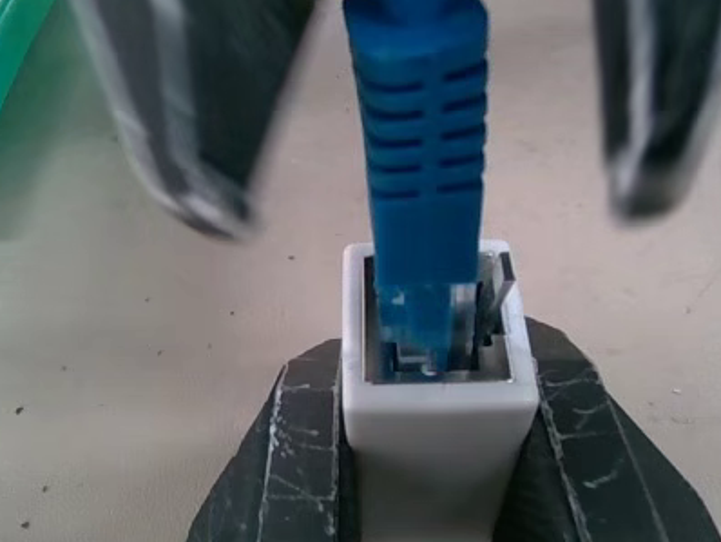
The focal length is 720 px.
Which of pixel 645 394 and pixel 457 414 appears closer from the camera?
pixel 457 414

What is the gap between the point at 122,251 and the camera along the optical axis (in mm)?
125

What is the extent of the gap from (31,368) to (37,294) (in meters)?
0.016

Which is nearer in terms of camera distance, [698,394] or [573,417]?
[573,417]

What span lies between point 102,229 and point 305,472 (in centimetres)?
8.1

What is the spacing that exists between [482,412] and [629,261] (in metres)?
0.063

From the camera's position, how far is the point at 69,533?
0.303ft

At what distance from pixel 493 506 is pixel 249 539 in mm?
30

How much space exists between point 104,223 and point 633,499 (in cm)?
10.2

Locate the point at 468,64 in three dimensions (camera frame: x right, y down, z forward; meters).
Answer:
(0.008, -0.016, 0.056)

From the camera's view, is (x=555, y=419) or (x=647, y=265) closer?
(x=555, y=419)

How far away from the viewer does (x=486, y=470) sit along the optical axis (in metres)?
0.072

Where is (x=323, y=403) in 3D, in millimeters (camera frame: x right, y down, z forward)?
(-4, 14, 73)

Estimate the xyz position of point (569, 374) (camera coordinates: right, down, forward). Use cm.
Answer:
(2.3, 1.1, 7.7)

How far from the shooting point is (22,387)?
0.109 meters

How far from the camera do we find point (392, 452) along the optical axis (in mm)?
71

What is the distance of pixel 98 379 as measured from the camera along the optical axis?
0.354ft

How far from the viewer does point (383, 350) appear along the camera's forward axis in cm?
7.1

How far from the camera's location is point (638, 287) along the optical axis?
116 mm

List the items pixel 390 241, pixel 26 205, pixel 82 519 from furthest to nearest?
pixel 26 205
pixel 82 519
pixel 390 241

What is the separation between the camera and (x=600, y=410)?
0.071 m

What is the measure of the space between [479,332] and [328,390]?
1.7cm

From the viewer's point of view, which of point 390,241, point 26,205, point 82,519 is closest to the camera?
point 390,241
